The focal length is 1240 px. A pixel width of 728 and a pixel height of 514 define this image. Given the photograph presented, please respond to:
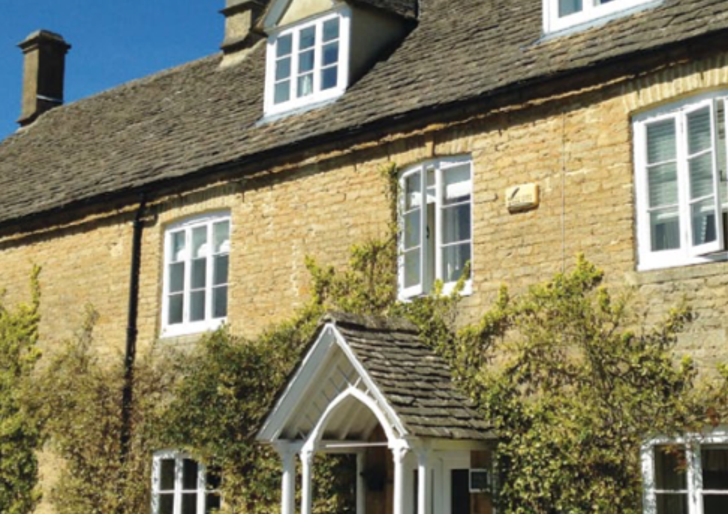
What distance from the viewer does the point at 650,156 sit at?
12945 mm

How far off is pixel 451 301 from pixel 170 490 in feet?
20.0

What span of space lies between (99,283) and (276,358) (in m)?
4.78

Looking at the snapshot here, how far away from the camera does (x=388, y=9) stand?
18022 mm

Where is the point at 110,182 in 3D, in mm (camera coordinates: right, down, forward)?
(-4130, -1223, 20334)

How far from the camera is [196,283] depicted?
1856 centimetres

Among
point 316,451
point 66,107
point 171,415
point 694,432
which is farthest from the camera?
point 66,107

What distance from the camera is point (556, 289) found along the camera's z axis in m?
13.3

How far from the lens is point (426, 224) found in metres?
15.1

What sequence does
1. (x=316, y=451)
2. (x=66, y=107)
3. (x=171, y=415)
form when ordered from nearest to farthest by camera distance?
(x=316, y=451) → (x=171, y=415) → (x=66, y=107)

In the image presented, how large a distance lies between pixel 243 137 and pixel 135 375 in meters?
3.94

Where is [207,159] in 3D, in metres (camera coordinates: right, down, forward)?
(-2.32, -1.45, 18.45)

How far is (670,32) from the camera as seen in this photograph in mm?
12777

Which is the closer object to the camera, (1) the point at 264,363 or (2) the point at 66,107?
(1) the point at 264,363

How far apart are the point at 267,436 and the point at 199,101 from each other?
8947 millimetres

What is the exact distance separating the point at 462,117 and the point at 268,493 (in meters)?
5.50

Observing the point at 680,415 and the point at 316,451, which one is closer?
the point at 680,415

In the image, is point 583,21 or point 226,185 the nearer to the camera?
point 583,21

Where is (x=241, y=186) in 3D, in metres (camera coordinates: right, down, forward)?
(-1.75, -1.01, 17.86)

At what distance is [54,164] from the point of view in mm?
23546

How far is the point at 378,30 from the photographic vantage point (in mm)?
17969

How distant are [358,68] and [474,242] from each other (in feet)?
14.1

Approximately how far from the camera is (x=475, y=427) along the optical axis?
1321cm
